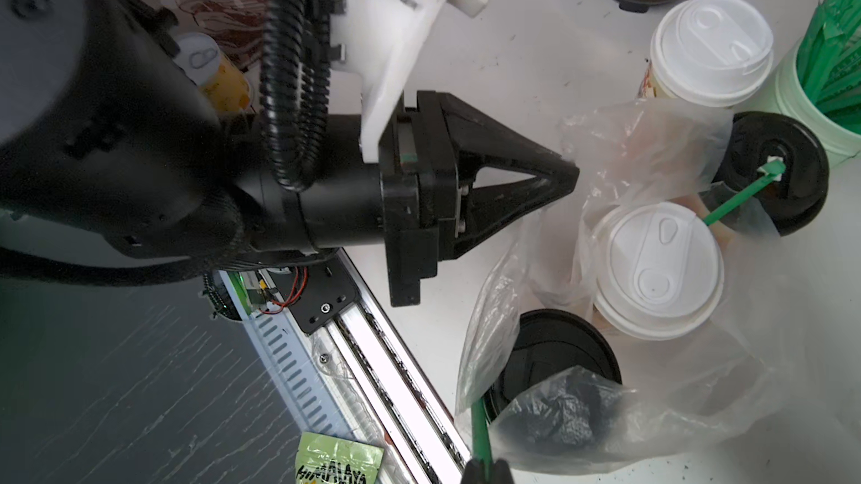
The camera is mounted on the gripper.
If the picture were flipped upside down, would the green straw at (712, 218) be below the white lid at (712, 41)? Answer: no
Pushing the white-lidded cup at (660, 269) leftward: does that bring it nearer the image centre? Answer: yes
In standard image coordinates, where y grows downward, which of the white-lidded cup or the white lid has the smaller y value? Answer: the white lid
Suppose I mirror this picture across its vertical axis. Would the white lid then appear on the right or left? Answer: left
